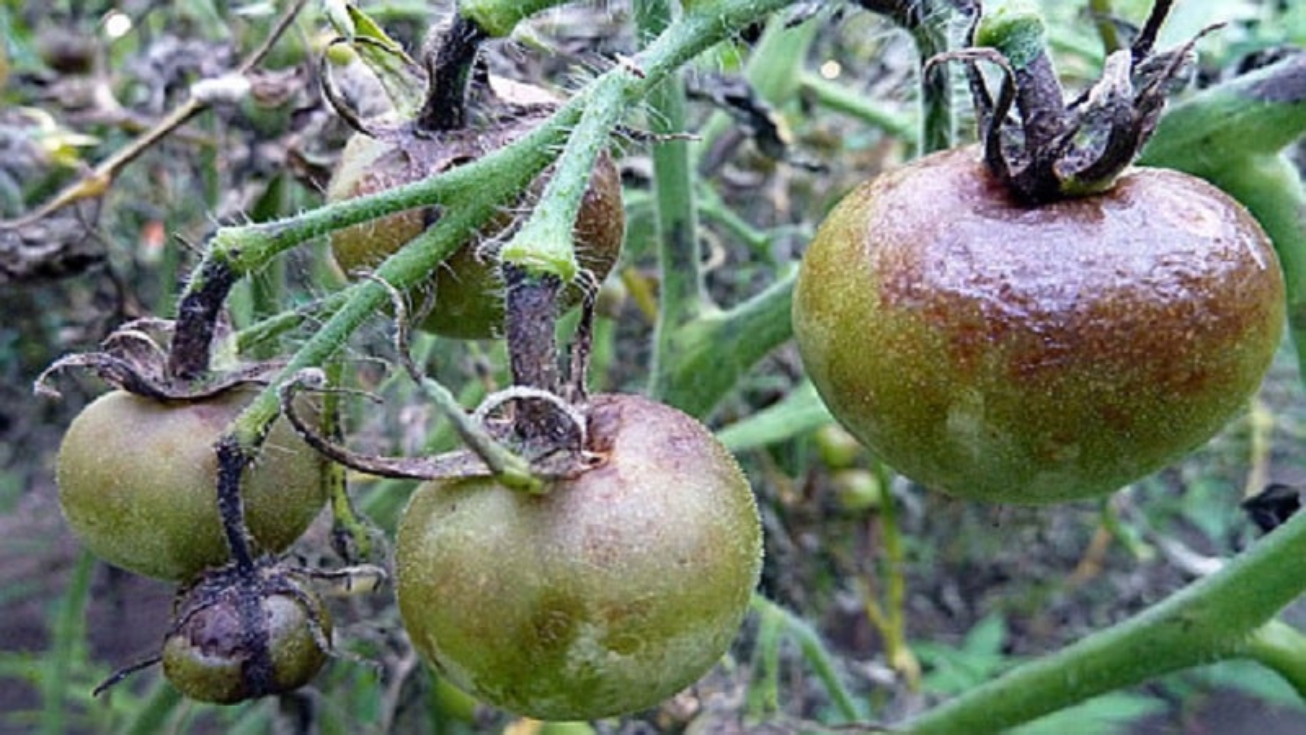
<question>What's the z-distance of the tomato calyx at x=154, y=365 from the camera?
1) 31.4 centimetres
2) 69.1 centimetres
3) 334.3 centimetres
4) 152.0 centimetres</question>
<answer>1)</answer>
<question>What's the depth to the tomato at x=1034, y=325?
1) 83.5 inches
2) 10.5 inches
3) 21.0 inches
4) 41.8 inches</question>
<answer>2)</answer>
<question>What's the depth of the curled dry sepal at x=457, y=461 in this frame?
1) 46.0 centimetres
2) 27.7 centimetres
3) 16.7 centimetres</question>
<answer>2)</answer>
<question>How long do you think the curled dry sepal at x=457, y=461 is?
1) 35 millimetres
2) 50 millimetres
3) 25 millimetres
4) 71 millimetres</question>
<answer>1)</answer>
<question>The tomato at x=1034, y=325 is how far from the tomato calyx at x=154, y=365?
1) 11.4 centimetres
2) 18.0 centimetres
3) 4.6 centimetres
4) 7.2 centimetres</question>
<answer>1)</answer>
